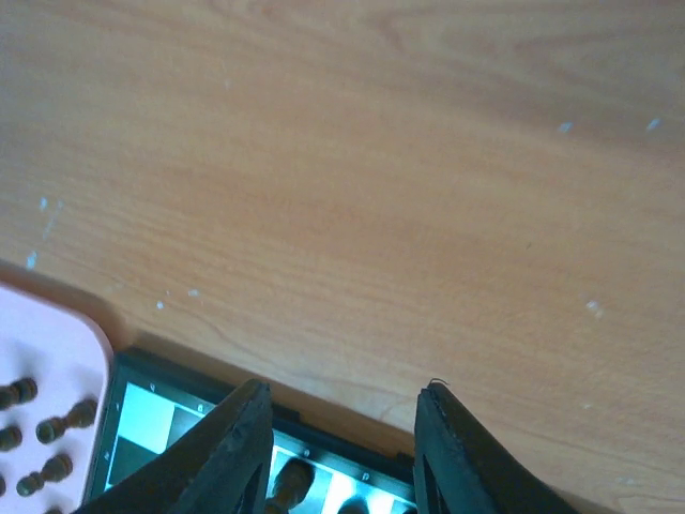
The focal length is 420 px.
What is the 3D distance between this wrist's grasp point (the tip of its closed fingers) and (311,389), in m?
0.140

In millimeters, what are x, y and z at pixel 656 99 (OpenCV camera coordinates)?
(138, -69, 183)

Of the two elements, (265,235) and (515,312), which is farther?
(265,235)

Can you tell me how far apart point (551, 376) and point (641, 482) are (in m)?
0.060

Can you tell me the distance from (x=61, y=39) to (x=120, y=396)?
222 millimetres

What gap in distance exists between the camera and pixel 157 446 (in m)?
0.235

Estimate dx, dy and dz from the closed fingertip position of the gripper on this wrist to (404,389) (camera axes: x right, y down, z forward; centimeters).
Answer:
(3.0, 3.5, 12.0)

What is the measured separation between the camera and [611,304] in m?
0.191

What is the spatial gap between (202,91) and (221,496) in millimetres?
225

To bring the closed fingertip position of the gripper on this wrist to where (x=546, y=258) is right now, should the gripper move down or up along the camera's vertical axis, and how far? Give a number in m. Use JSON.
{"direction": "up", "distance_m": 0.033}

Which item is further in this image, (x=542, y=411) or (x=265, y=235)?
(x=265, y=235)

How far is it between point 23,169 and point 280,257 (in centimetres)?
18.9

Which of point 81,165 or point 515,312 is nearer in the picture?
point 515,312

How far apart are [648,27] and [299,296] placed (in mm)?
204

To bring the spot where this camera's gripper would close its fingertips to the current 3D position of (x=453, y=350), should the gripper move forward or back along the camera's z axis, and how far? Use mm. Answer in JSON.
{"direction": "forward", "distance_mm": 114}

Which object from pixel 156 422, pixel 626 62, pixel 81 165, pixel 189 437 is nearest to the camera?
pixel 189 437

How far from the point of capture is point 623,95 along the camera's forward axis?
0.609 ft

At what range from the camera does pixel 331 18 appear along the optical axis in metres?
0.217

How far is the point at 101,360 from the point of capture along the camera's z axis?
10.17 inches

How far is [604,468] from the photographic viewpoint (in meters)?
0.194

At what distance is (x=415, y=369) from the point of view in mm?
214

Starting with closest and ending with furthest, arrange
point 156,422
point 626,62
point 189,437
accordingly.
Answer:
1. point 189,437
2. point 626,62
3. point 156,422

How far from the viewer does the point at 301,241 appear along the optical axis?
226mm

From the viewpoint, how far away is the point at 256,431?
0.263 ft

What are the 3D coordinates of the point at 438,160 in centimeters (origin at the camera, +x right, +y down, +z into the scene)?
(4.7, -4.7, 20.7)

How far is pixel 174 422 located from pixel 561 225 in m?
0.225

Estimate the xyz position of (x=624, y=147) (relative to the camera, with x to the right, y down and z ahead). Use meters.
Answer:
(0.127, -0.049, 0.187)
